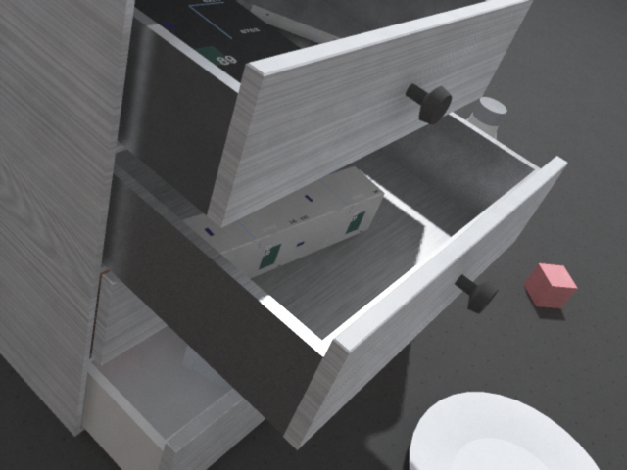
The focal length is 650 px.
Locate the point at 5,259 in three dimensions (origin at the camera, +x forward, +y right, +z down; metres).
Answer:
(0.547, -0.261, 0.021)

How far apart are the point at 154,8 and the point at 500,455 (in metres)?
0.583

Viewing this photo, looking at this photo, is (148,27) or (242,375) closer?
(148,27)

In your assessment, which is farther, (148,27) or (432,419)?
(432,419)

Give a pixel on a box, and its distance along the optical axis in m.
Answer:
(295,222), 0.491 m

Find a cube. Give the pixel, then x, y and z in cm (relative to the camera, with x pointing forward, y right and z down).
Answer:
(550, 286), at (92.7, 34.0, 7.4)

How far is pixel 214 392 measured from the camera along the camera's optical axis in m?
0.669

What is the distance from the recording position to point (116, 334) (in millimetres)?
515

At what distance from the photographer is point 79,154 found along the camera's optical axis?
41.4 cm

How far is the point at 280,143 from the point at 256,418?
1.186 feet

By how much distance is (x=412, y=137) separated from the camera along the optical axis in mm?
666

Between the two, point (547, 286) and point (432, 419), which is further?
point (547, 286)

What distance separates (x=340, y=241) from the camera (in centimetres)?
56.3

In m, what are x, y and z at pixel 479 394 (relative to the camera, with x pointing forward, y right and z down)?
(0.764, 0.197, 0.188)

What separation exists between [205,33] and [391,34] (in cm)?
16.1

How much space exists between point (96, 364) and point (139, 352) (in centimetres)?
4.6

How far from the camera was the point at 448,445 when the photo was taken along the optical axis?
708 mm

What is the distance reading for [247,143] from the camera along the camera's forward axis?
0.331 meters

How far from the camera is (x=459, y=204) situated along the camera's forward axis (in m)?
0.660
